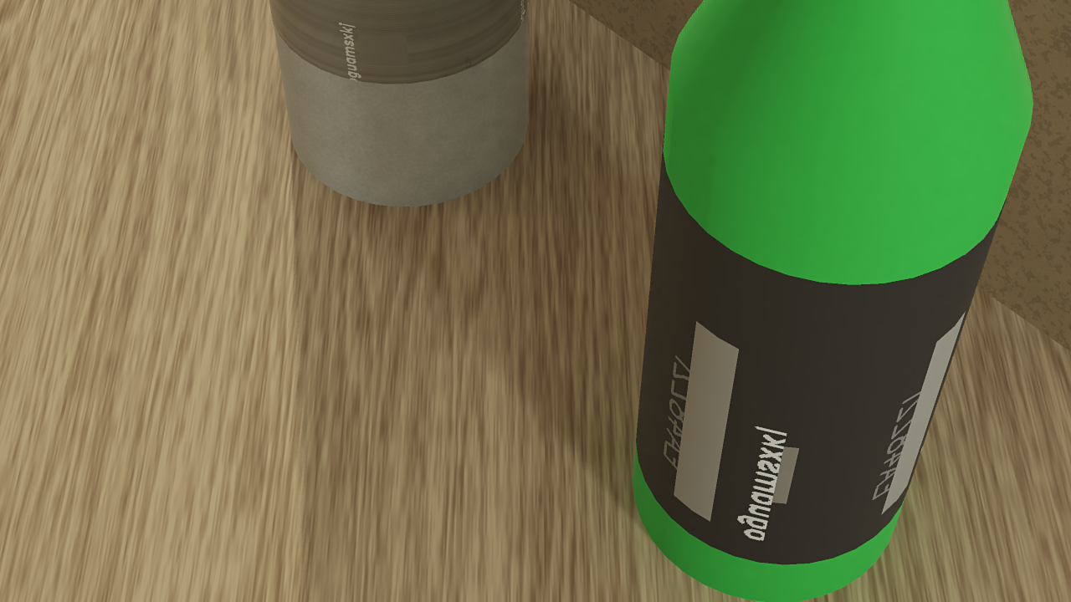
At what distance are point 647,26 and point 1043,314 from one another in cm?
12.5

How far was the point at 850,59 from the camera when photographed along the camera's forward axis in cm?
22.0

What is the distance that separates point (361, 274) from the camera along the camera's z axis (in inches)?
14.62

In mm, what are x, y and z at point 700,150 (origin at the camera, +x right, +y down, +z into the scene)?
(25, -22, 239)

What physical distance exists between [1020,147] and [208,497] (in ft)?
0.59

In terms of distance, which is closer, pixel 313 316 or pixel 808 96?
pixel 808 96

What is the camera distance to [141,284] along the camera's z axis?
0.37 m

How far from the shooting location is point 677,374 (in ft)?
0.92

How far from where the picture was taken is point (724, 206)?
9.48 inches

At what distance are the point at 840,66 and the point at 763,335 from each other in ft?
0.17

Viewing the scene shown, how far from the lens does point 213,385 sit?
35.1 centimetres

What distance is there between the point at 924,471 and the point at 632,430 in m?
0.06

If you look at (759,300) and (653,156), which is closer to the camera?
(759,300)

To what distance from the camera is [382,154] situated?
1.219 ft

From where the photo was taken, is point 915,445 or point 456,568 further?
point 456,568

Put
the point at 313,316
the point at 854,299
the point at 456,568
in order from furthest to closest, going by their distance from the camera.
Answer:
the point at 313,316, the point at 456,568, the point at 854,299

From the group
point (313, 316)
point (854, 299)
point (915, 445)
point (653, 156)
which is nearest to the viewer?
point (854, 299)

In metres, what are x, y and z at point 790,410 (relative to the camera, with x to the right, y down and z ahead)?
(0.043, 0.018, 0.267)

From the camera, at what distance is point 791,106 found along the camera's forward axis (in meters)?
0.23

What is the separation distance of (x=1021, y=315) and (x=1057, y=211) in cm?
3.4

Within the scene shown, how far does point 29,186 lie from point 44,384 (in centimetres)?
6.2

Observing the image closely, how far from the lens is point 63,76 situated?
0.41 meters

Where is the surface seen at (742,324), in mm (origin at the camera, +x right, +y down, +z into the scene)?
(33, 4, 256)
